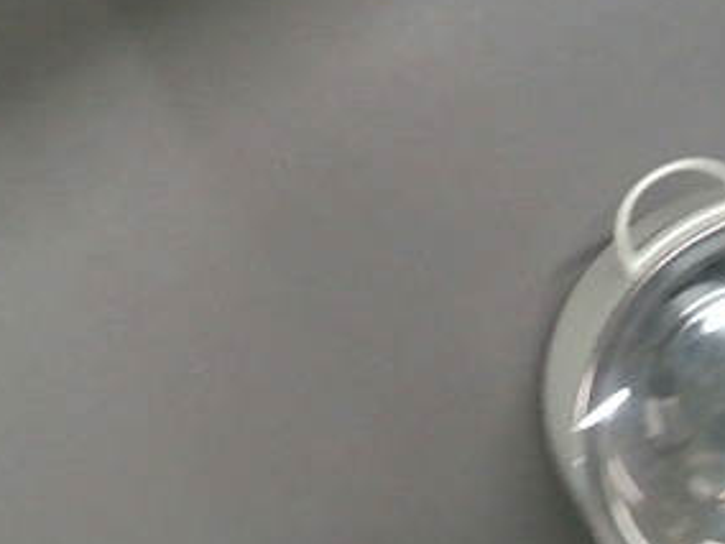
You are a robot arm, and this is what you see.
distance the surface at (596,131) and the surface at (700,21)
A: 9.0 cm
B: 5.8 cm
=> A
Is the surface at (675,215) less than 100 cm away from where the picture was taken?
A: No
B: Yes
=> B
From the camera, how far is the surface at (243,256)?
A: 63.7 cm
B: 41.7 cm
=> A
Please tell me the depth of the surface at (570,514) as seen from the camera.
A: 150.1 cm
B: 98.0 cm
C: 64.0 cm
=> C
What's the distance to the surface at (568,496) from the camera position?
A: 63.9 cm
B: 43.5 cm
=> A
